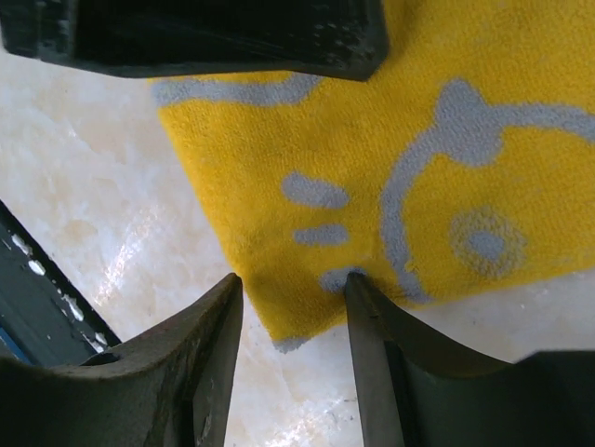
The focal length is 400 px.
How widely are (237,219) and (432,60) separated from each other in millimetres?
86

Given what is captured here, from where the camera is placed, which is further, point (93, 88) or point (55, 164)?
point (55, 164)

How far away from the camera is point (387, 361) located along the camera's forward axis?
0.261ft

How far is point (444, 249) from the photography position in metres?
0.13

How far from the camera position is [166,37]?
0.08 m

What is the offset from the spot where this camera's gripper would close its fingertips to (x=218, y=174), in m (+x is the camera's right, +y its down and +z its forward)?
(-0.029, -0.040, 0.002)

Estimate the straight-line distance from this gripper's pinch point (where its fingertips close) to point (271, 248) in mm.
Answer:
16

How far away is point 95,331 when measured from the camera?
220 millimetres

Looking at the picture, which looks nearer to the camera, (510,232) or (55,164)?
(510,232)

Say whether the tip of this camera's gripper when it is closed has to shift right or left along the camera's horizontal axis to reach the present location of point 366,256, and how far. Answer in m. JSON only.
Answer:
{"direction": "right", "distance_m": 0.025}

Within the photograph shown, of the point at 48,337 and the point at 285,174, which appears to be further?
the point at 48,337

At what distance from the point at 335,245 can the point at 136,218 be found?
101 millimetres

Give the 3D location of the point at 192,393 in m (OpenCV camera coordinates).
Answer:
(-0.021, 0.034, 0.080)

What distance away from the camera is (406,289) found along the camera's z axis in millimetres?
141

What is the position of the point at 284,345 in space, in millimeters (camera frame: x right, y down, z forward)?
(-5, 50, 166)

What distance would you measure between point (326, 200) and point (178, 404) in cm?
8.5

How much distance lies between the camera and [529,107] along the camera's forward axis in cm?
11.2

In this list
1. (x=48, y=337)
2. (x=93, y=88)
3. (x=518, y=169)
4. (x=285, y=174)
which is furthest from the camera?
(x=48, y=337)

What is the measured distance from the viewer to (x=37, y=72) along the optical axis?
193 mm

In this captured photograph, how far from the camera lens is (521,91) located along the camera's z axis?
0.367 ft

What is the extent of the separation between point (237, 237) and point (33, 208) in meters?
0.14

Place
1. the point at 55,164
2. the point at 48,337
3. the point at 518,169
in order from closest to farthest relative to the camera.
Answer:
1. the point at 518,169
2. the point at 55,164
3. the point at 48,337

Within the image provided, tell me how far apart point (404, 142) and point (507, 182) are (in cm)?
3.3

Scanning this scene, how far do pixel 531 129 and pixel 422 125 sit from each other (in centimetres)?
3.1

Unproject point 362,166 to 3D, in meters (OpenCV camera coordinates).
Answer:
(0.021, -0.019, 0.133)

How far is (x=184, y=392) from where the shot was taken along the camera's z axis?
75mm

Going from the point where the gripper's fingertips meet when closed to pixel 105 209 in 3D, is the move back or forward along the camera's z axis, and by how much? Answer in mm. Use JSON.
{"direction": "forward", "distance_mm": 48}
